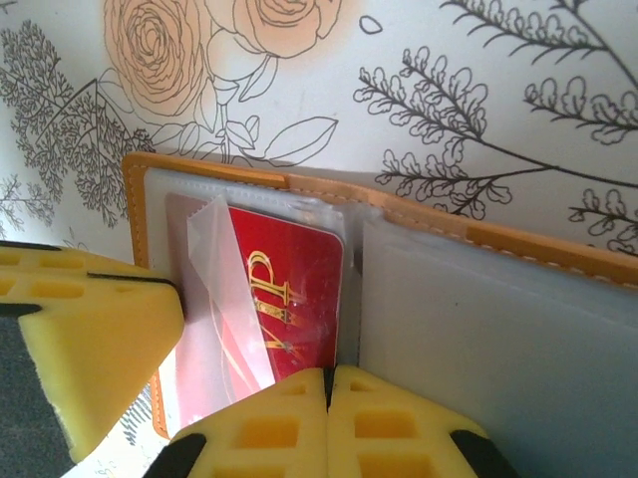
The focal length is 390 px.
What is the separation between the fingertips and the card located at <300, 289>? 1.0 inches
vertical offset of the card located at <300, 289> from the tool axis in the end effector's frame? up 1.0 inches
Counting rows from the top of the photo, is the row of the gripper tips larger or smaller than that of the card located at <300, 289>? larger
